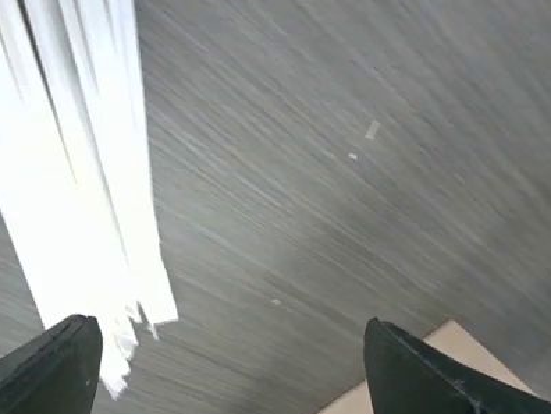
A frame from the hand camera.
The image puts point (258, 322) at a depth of 0.348 meters.
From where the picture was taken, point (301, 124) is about 0.302 meters away.
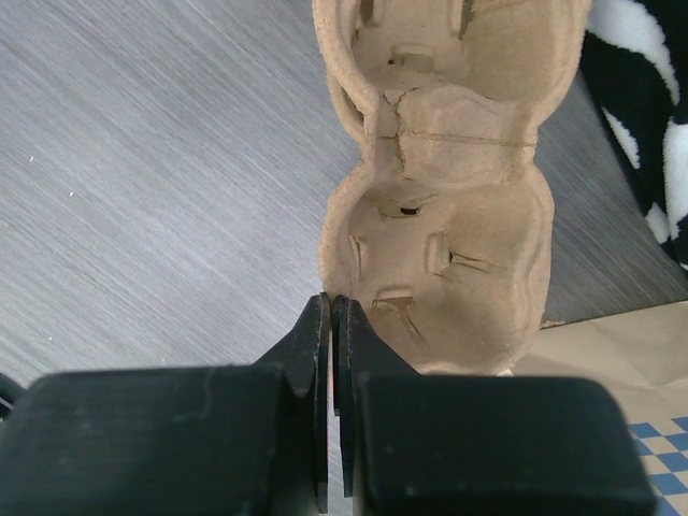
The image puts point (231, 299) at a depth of 0.324 meters.
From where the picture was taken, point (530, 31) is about 0.152 meters away.
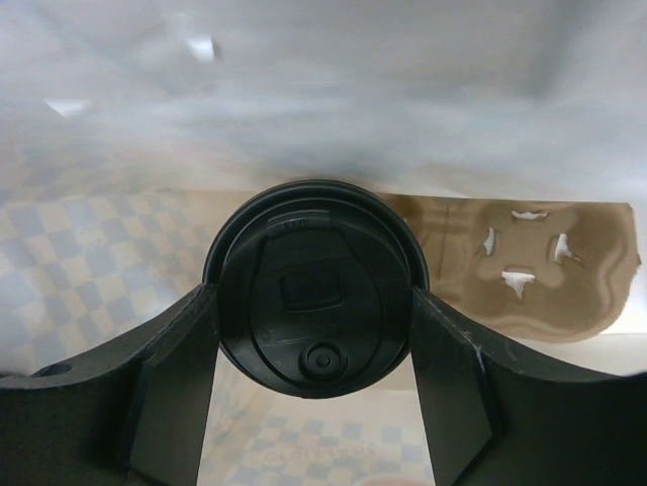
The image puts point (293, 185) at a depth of 0.140 meters.
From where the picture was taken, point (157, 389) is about 0.087 meters away.
